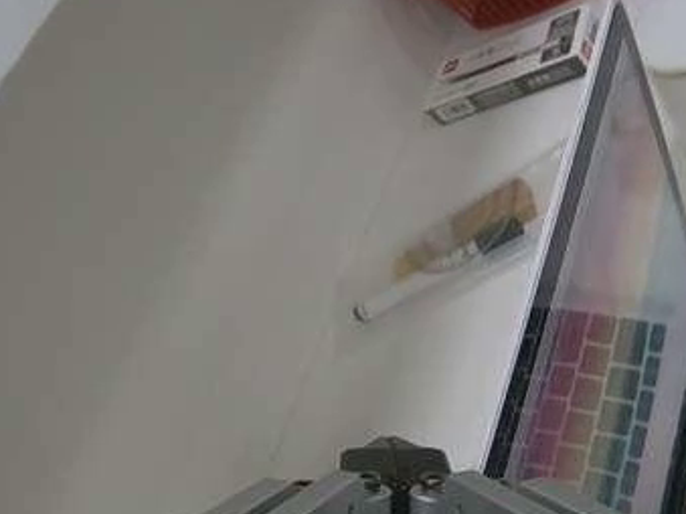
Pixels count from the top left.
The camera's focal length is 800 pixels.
How long would a straight line from the spot at [207, 177] to the spot at [13, 387] be?
A: 17.1 inches
B: 3.6 inches
C: 7.8 inches
D: 1.7 inches
C
How far is the spot at [391, 33] from me, looking through this camera?
A: 15.4 inches
B: 28.8 inches
C: 4.4 inches
D: 8.2 inches
B
I want the depth gap: how far behind the spot at [134, 114] is the spot at [450, 146]?
A: 1.8 inches
B: 4.7 inches
C: 2.9 inches
D: 7.7 inches
B
